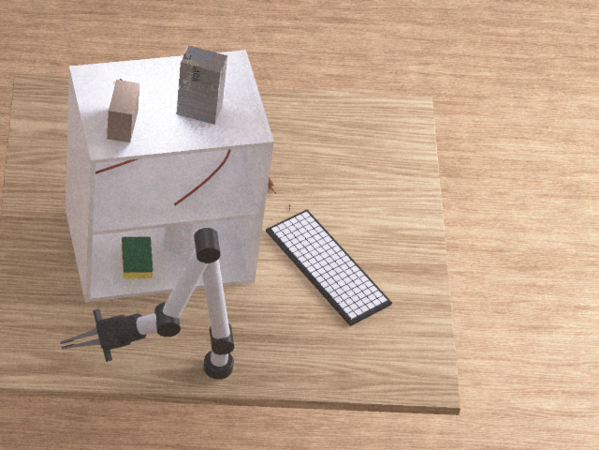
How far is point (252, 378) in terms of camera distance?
488.9cm

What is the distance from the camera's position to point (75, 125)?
4801mm

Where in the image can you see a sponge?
(137, 257)

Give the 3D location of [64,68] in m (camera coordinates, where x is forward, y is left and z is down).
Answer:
(6.405, 0.737, -0.488)

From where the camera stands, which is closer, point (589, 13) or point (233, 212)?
point (233, 212)

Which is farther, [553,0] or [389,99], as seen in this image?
[553,0]

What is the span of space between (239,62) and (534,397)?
1.482 metres

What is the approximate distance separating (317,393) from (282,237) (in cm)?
47.5

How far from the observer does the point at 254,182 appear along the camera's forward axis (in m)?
4.905

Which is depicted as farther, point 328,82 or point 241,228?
point 328,82

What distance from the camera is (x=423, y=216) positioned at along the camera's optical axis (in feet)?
17.347

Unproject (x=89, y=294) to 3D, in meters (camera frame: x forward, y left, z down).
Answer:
(4.968, 0.510, 0.169)

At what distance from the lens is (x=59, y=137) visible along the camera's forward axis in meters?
5.336

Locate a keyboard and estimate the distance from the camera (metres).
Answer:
(328, 267), 5.118 metres

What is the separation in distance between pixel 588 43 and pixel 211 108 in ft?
7.794

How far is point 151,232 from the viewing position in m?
5.140

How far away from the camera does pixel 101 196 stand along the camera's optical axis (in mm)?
4869

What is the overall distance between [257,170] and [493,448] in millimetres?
1243

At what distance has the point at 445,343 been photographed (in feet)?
16.468
